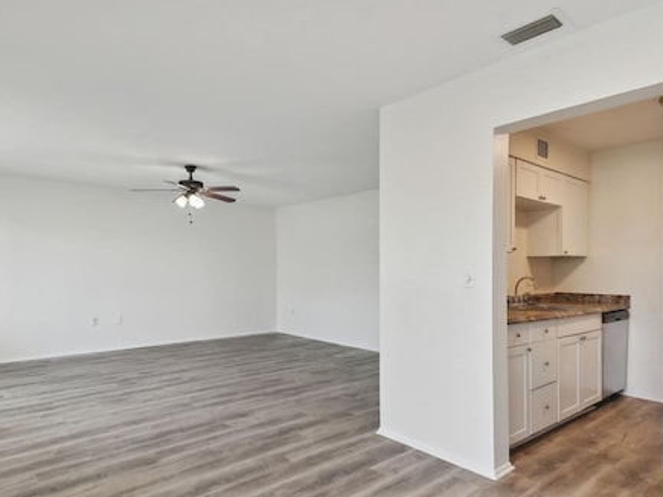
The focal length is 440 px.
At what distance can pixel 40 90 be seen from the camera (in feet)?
9.87

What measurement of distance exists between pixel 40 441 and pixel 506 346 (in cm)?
344

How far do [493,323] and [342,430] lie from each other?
4.92 ft

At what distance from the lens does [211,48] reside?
2511 mm

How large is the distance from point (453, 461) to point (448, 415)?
0.29 metres

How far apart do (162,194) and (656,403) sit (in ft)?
22.5

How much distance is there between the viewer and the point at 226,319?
7.95m

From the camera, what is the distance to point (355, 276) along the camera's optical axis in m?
7.27

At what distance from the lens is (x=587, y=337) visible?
390 centimetres

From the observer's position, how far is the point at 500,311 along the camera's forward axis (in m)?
2.82

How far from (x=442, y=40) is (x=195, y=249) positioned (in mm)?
6056

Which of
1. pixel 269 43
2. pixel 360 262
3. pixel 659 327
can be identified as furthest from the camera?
pixel 360 262

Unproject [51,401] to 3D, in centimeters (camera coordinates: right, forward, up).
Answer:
(-273, 402, -149)

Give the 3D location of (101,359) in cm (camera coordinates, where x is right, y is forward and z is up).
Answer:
(-328, 594, -158)

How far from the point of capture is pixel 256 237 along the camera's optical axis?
8474mm

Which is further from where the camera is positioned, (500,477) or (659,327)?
(659,327)

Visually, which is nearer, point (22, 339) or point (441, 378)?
point (441, 378)

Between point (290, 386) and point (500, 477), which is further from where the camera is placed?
point (290, 386)

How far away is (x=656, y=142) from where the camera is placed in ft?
14.6

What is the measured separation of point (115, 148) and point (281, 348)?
3.88 m

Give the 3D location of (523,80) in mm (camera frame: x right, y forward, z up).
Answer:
(1112, 2677, 975)

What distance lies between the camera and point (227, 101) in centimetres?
329

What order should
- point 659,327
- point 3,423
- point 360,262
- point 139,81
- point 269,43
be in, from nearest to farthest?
point 269,43 → point 139,81 → point 3,423 → point 659,327 → point 360,262
